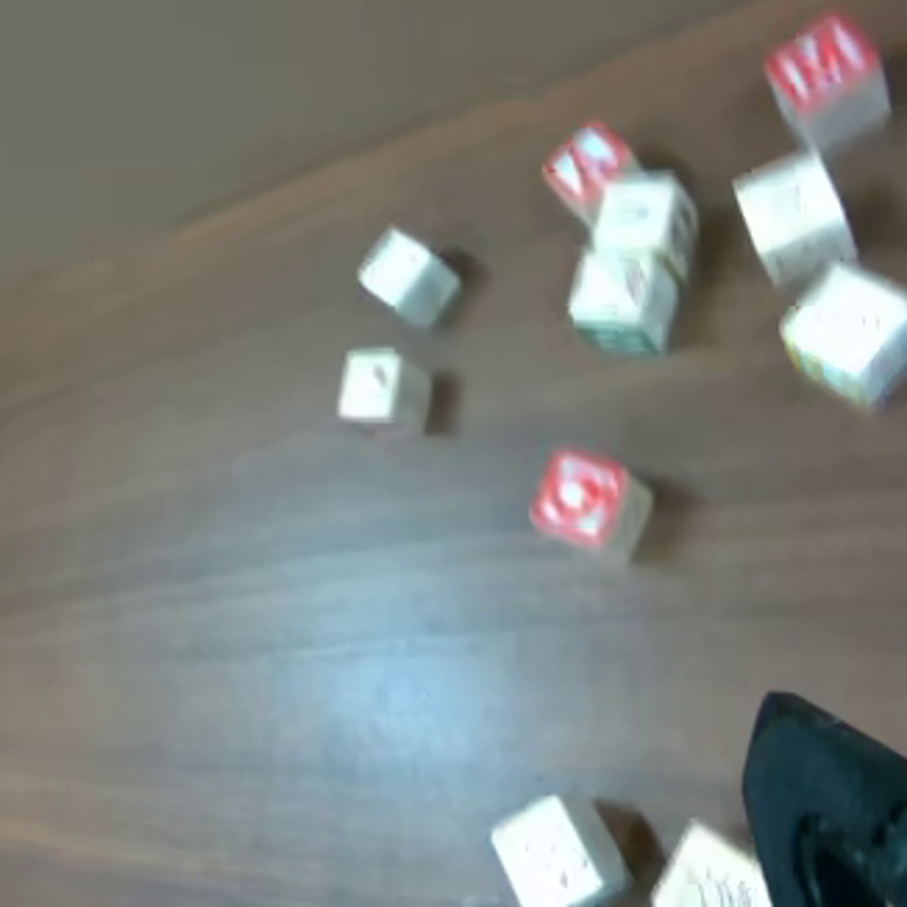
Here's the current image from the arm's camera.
gripper line to the red-faced cube at x=830, y=84, vertical (wrist cam) (cm; positive means up) = 4
the red-edged cube at x=594, y=502 L/R of the gripper = right
the red-edged cube at x=594, y=502 along-axis offset from fingertips (cm) = 21
left or right from the jaws to the bee-marked cube at x=855, y=324 = right
